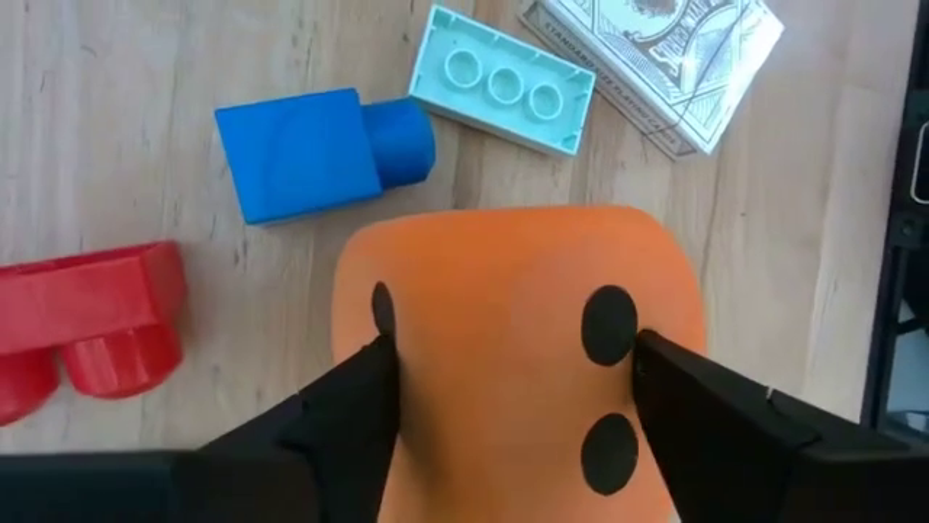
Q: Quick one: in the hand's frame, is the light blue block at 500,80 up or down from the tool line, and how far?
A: Up 6 centimeters
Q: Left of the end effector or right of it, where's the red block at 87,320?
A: Left
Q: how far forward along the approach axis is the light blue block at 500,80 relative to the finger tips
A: 7 centimeters
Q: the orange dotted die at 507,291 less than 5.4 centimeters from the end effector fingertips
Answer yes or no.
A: Yes
